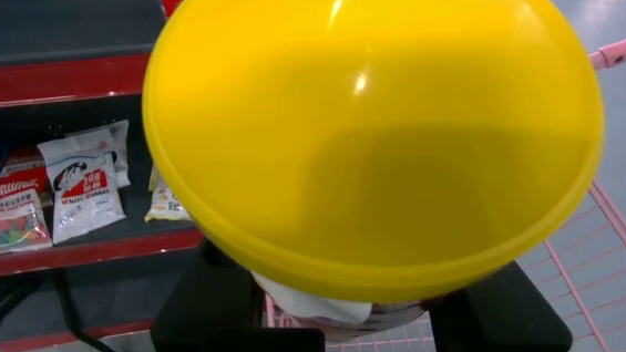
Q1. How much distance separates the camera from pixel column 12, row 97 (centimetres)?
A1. 36.9 cm

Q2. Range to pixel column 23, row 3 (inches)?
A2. 16.6 in

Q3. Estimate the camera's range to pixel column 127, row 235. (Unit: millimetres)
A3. 693 mm

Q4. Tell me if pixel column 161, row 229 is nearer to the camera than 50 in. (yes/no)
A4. yes

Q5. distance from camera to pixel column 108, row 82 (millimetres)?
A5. 374 mm

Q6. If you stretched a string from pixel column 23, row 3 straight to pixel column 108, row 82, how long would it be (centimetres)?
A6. 17.4 cm

